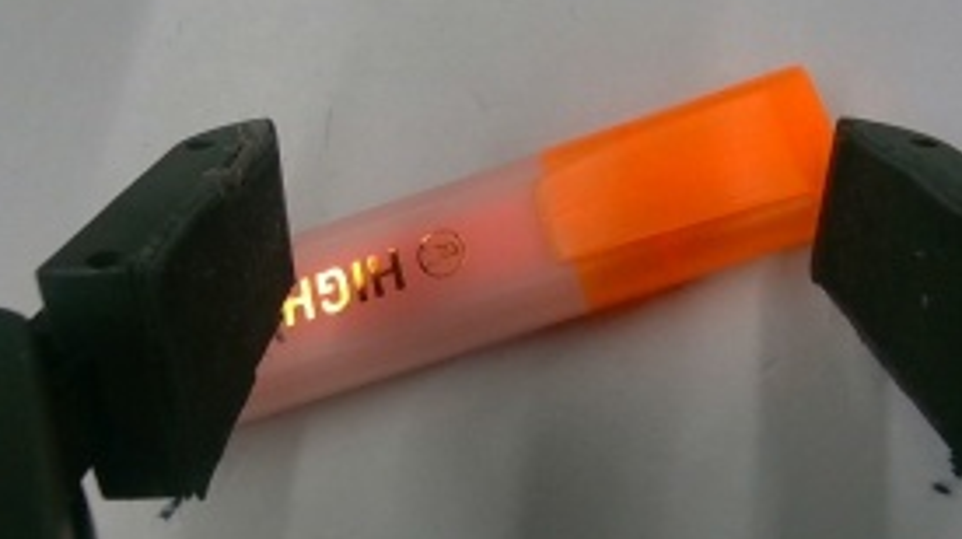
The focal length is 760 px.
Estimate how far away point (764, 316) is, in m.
0.11
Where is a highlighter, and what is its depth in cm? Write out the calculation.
Pixel: (676, 194)
Edges: (504, 171), (553, 320)
Apparent span = sqrt((553 - 504)**2 + (320 - 171)**2) = 157 px
Real span ~ 2.4 cm
Distance from the camera = focal length * real span / apparent span = 760 * 2.4 / 157 = 11.6 cm
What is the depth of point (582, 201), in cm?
10.9
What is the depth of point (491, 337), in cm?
10.8
